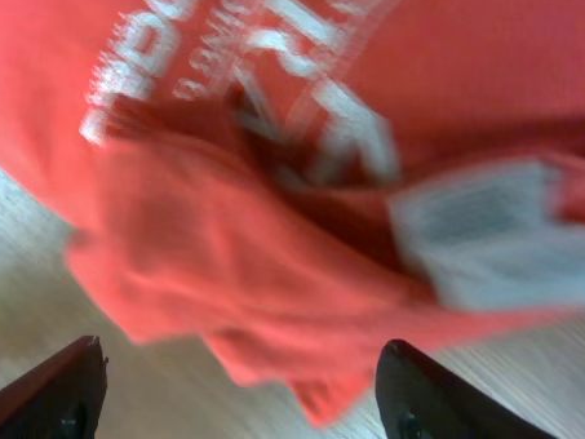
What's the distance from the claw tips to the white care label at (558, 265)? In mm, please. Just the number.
104

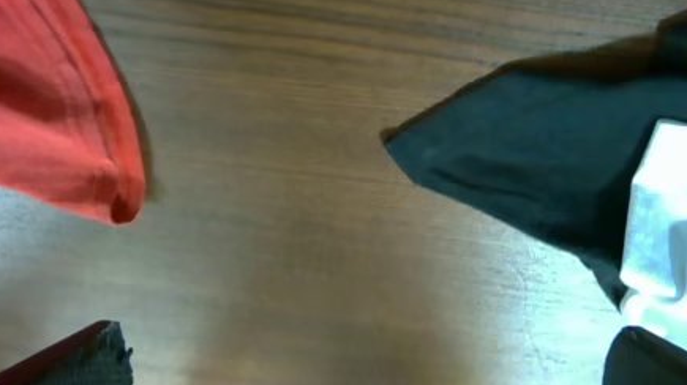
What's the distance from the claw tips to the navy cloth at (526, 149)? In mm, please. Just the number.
196

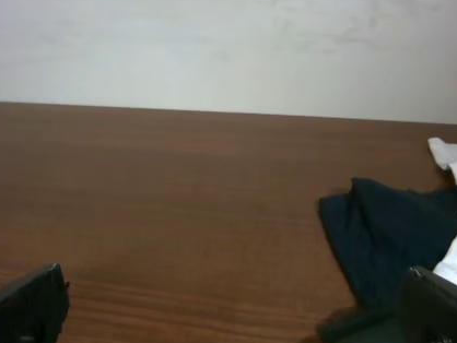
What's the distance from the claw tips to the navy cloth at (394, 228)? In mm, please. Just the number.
288

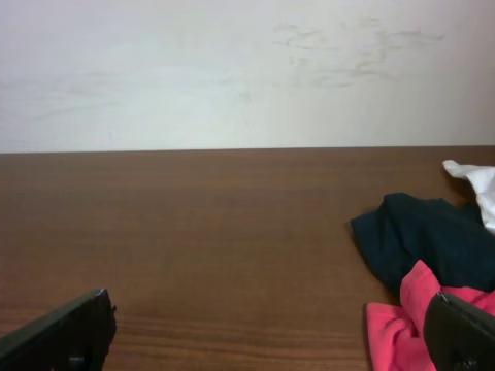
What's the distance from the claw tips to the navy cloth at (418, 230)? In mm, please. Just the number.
308

